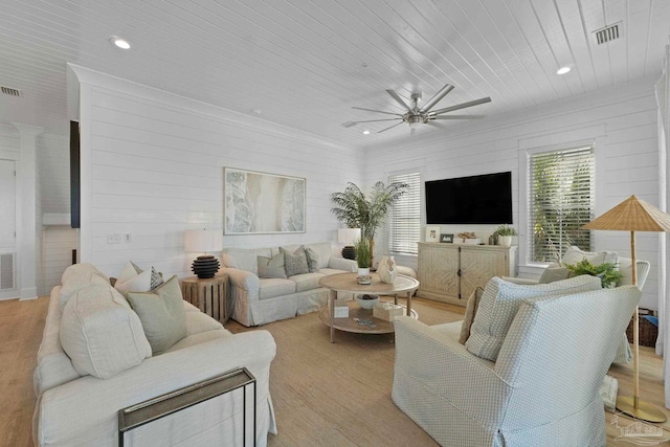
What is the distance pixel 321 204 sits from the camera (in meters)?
5.77

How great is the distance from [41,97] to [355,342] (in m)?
4.89

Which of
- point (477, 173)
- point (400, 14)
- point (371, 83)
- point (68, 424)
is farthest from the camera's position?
point (477, 173)

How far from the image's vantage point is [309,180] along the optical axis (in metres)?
5.53

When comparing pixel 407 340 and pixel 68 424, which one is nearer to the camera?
pixel 68 424

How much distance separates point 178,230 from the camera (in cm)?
396

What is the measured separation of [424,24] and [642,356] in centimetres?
377

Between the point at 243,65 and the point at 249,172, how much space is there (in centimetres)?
183

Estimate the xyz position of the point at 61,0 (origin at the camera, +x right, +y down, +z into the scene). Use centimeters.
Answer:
(-200, -163, 220)

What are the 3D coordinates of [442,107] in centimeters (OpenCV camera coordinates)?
(149, -161, 418)

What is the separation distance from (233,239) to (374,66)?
9.95 ft

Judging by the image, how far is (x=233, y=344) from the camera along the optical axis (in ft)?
5.36

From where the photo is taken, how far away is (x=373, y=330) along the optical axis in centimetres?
308

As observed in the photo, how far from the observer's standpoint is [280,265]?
4355 mm

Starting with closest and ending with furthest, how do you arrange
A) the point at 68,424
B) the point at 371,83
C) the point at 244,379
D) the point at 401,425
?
1. the point at 68,424
2. the point at 244,379
3. the point at 401,425
4. the point at 371,83

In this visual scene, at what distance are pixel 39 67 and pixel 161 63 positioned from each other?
128 centimetres

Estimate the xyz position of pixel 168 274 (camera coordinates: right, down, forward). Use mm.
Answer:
(-2127, 654, 3834)

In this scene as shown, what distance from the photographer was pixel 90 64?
3.07 metres

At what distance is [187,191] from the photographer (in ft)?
13.3

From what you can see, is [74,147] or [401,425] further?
[74,147]

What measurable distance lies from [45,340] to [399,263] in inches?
210

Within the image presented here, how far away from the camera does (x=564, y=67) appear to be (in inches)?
125
